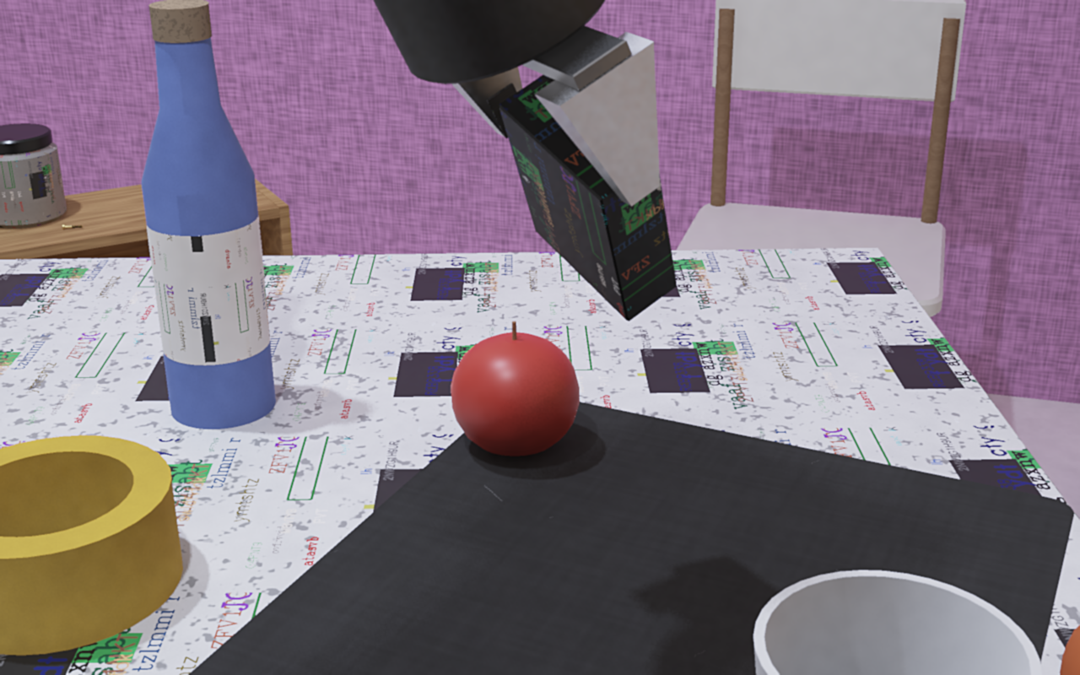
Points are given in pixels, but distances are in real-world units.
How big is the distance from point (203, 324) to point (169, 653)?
217 millimetres

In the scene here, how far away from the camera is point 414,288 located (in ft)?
3.147

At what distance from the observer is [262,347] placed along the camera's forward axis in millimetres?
763

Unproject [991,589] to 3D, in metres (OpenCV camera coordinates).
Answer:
(0.205, 0.114, 0.612)

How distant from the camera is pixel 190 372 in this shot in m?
0.749

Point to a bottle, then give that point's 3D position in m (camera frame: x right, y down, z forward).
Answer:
(204, 235), at (-0.178, -0.054, 0.716)

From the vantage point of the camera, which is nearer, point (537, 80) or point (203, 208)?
point (537, 80)

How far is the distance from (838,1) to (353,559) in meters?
1.909

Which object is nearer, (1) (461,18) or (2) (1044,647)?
(1) (461,18)

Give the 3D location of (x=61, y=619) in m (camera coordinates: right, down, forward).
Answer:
(-0.202, 0.119, 0.569)

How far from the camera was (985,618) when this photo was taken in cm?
41.0

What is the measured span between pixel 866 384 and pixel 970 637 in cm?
40.4

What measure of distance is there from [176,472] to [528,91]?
1.049 ft

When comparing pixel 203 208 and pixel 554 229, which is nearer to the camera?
pixel 554 229

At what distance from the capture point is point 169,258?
0.724m

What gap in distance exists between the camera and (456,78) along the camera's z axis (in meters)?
0.463

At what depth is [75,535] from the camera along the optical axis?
0.569m

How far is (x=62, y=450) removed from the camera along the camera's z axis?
2.095ft
